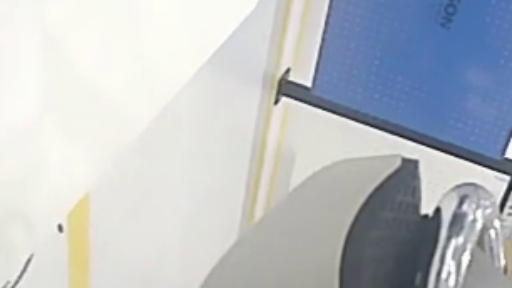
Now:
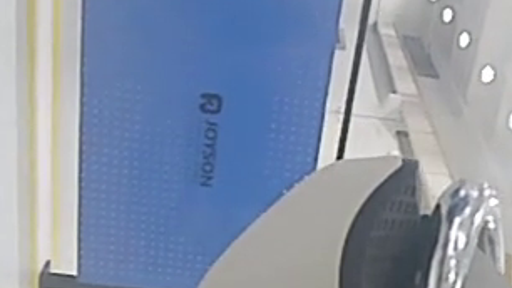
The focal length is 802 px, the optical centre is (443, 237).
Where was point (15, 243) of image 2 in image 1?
[265, 47]
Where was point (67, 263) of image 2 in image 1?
[304, 75]
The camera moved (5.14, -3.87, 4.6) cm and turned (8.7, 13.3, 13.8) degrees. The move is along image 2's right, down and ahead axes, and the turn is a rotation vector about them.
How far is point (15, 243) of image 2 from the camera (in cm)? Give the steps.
Match in image 1: (265, 47)
Lens distortion: too large to triangulate
Depth by eye ≈ 293.9 cm
